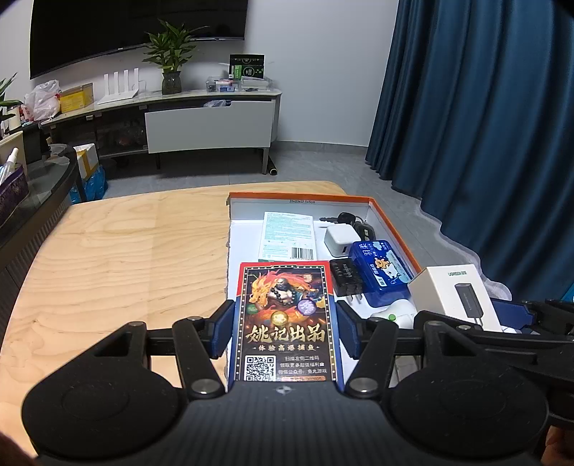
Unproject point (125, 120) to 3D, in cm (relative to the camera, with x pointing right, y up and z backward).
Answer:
(-81.5, 58.4, -109.7)

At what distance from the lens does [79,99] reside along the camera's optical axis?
1.01 metres

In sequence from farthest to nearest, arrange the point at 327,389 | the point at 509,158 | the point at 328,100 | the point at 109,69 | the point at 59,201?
the point at 328,100 → the point at 109,69 → the point at 509,158 → the point at 59,201 → the point at 327,389

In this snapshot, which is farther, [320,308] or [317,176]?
[317,176]

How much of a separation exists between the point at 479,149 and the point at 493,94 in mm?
272

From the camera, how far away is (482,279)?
3.065 ft

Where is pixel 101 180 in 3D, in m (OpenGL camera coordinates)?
(-0.940, 0.279, -1.110)

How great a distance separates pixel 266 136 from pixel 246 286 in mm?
1209

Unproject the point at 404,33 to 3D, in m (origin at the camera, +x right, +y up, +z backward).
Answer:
(0.699, 1.203, -1.156)

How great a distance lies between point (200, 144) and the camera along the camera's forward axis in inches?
46.83

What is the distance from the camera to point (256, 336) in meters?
0.13

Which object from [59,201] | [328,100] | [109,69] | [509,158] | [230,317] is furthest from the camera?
[328,100]

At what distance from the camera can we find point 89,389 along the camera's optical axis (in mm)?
46

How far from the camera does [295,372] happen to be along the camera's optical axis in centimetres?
11.6

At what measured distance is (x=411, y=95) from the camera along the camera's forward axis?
1.28 meters

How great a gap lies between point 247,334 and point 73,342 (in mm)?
241

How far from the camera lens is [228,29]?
114.4cm

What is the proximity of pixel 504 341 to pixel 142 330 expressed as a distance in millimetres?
150

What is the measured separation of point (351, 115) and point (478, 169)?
3.286 ft

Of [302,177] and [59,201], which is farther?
[302,177]

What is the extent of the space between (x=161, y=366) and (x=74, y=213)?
14.93 inches

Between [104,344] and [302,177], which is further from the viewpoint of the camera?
[302,177]

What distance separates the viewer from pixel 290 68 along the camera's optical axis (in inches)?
55.76
